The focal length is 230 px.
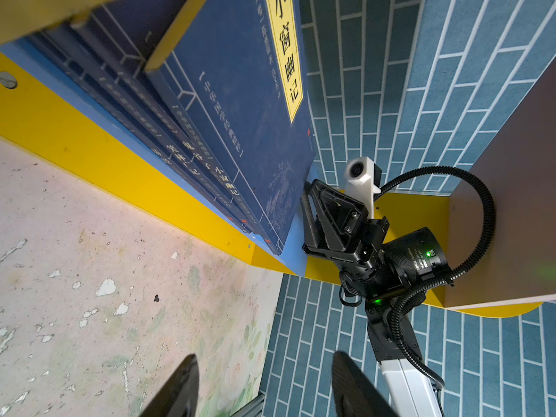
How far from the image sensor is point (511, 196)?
27.1 cm

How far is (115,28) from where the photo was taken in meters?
0.076

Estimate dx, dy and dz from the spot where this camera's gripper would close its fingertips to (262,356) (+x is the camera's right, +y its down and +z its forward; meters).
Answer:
(-0.045, 0.386, 0.625)

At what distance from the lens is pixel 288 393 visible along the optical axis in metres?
0.742

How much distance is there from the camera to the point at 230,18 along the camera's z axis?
0.374 ft

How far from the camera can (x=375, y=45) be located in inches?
17.97

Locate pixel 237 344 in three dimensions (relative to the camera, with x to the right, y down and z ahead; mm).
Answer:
(-100, 315, 550)

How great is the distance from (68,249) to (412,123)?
2.235 ft

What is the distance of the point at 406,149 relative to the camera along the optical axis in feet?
2.204

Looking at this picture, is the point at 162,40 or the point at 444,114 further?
the point at 444,114

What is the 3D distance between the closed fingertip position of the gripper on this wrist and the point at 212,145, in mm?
95

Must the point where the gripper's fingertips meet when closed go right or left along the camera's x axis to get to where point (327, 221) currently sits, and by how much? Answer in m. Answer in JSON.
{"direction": "right", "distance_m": 0.056}

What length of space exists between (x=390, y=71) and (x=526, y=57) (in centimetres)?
19.8

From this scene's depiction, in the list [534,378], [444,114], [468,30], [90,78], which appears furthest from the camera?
[534,378]

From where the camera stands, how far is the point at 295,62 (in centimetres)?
18.7

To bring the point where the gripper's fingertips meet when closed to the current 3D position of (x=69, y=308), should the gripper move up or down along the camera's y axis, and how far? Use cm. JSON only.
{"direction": "down", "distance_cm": 3.3}

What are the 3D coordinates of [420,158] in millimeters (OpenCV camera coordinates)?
(395, -126, 690)

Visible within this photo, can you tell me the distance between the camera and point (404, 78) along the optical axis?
1.637ft

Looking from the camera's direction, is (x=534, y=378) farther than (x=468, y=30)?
Yes

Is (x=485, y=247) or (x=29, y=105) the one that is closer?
(x=29, y=105)

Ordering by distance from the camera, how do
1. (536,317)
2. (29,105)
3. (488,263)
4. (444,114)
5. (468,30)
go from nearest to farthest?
(29,105), (488,263), (468,30), (444,114), (536,317)

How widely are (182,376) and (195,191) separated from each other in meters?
0.108

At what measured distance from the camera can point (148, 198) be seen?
28.4 centimetres

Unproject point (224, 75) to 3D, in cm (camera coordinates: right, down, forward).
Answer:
(-2.6, -5.9, 11.7)

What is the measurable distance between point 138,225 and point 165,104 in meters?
0.232

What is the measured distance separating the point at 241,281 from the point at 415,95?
534mm

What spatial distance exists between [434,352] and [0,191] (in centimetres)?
92.4
